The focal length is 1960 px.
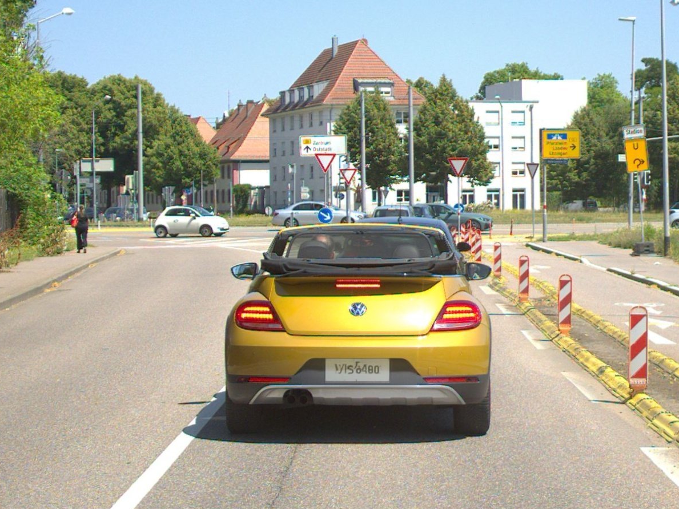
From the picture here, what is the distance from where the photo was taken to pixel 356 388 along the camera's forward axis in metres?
12.1

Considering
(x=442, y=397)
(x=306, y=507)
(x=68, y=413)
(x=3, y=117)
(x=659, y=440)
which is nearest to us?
(x=306, y=507)

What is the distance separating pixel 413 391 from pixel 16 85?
20.6m

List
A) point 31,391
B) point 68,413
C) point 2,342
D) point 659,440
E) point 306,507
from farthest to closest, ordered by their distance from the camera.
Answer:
point 2,342 > point 31,391 > point 68,413 > point 659,440 > point 306,507

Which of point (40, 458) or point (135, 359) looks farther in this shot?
point (135, 359)

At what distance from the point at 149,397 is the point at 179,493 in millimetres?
5693

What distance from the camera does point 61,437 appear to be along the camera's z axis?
45.4 ft

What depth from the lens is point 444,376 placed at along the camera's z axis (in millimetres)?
12103

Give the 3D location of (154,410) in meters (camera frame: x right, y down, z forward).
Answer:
(-1.47, 1.23, 15.60)

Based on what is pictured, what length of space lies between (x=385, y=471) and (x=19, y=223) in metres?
43.4

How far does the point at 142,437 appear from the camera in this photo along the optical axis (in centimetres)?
1374

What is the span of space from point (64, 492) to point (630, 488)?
3219 mm

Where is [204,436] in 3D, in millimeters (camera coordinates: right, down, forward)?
(-936, 1262, 13668)

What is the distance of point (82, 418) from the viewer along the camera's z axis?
1505 cm

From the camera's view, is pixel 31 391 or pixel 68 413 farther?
pixel 31 391

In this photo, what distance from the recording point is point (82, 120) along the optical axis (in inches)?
1431

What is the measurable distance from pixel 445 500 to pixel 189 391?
6.81 meters

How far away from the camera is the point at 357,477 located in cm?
1149

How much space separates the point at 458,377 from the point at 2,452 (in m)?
3.17

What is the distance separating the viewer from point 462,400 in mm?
12209

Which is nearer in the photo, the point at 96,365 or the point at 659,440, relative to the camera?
the point at 659,440

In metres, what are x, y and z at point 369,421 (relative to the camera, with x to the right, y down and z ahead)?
(0.19, 1.03, 12.13)

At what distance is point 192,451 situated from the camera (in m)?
12.9
